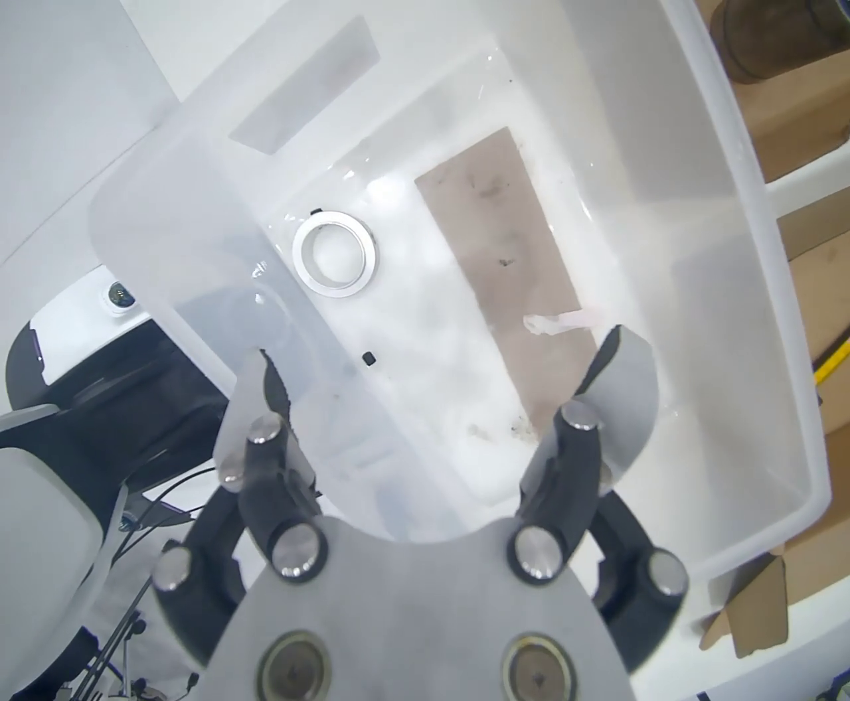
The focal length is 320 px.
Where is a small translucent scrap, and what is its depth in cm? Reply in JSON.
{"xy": [558, 325], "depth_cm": 20.7}
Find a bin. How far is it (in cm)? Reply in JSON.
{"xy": [750, 200], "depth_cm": 10.0}
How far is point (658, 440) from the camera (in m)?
0.236
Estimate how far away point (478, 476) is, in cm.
24.6
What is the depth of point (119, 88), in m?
0.621
